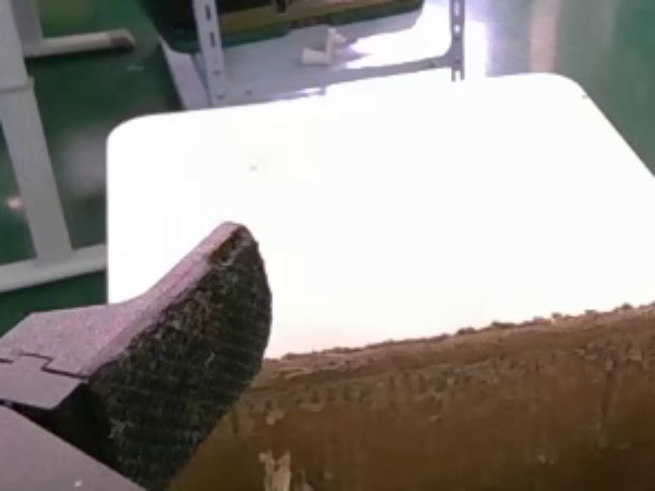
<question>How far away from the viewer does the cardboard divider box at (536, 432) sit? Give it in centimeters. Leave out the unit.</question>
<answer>51.1</answer>
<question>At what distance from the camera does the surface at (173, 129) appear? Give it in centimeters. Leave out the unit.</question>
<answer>119.8</answer>
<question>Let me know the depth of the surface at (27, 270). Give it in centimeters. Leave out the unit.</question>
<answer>193.1</answer>
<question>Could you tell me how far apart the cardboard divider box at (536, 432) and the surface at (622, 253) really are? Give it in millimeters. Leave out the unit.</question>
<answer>502</answer>
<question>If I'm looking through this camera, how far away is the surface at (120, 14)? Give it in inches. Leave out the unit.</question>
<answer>114.5</answer>
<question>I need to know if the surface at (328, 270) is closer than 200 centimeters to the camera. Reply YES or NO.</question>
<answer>YES</answer>
